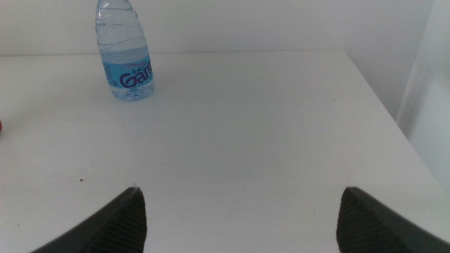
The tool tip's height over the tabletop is 14.5 centimetres.
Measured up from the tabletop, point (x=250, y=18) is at 6.0 centimetres.
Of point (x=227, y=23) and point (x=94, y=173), point (x=227, y=23) is higher.
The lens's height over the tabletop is 24.0 centimetres.
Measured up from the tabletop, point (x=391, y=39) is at 2.0 centimetres.
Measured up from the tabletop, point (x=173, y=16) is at 6.4 centimetres.
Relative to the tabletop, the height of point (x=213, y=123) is 0.0 centimetres.
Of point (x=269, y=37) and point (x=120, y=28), point (x=120, y=28) is higher.
